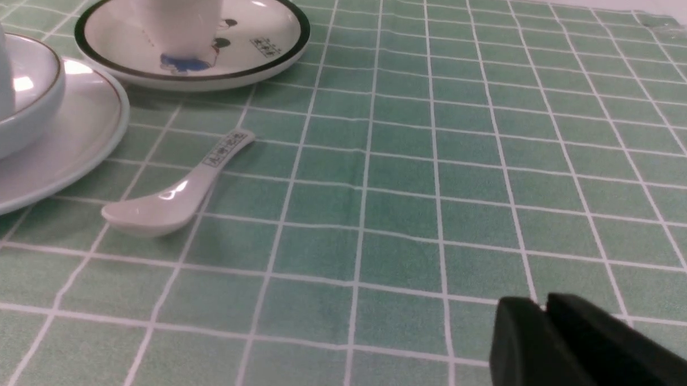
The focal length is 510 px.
[request] Work out how far point (x=493, y=238) is from the camera's viewpoint. Measure in centimetres. Number only.
[reply] 30.9
[request] How much depth separates point (x=45, y=321) from point (x=424, y=193)? Measure in centimetres. Number only.
[reply] 8.7
[request] Okay, how far behind point (x=52, y=324) does point (x=519, y=179) sit? Measure in centimetres. Number only.
[reply] 10.7
[request] quick q: point (x=563, y=168) farther from cam than point (x=79, y=263)? Answer yes or no.
[reply] Yes
[request] Give an estimate of the distance between point (x=45, y=321) and point (x=563, y=168). Measure in centimetres. Number only.
[reply] 33.2
